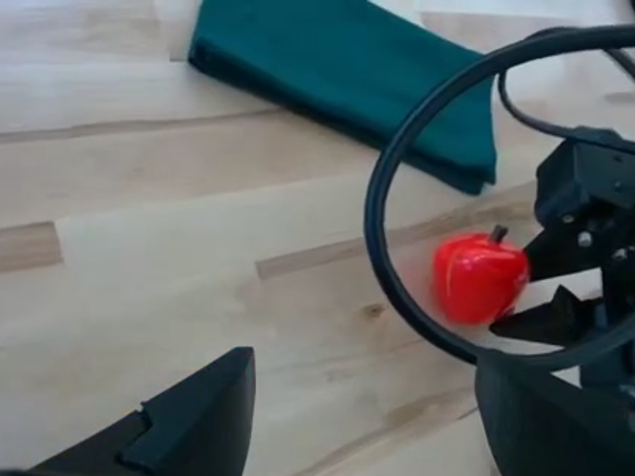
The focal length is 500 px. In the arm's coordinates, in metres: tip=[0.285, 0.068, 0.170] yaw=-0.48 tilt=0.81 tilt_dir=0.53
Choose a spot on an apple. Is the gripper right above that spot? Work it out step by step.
Apple: at (480, 279)
Going straight down, the gripper lands at: (179, 410)
Error right in the picture ~ 0.159 m
Error up in the picture ~ 0.078 m
Picture right, in the arm's axes = (cos(yaw), sin(yaw)) = (cos(-0.48), sin(-0.48)) = (0.887, -0.462)
Picture up, in the arm's axes = (-sin(yaw), cos(yaw)) = (0.462, 0.887)
Move = error right * picture right + error up * picture up = 0.159 * (0.887, -0.462) + 0.078 * (0.462, 0.887) = (0.177, -0.004) m
Target = tip + move = (0.285, 0.068) + (0.177, -0.004) = (0.462, 0.064) m
Length of the move = sqrt(0.177**2 + (-0.004)**2) = 0.177 m
Lined up (within 0.02 m)? 0.177 >= 0.02, so no
